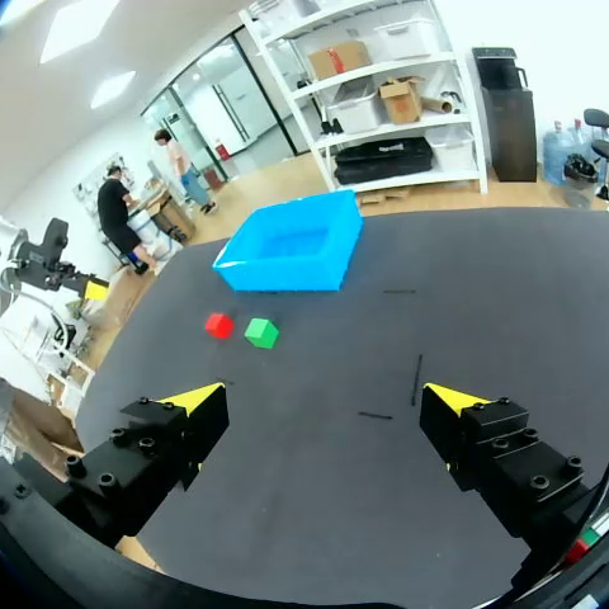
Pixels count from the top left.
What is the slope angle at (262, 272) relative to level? 87°.
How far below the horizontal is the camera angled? 42°.
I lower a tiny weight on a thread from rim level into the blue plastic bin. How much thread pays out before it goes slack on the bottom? 7.1 centimetres.
